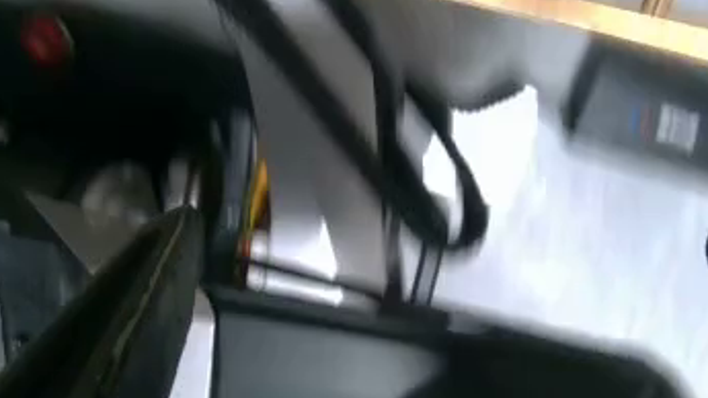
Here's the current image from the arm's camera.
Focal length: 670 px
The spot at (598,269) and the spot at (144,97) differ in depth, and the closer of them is the spot at (144,97).
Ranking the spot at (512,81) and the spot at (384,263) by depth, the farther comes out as the spot at (512,81).
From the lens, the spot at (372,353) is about 28 centimetres away.
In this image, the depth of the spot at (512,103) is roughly 69 centimetres.
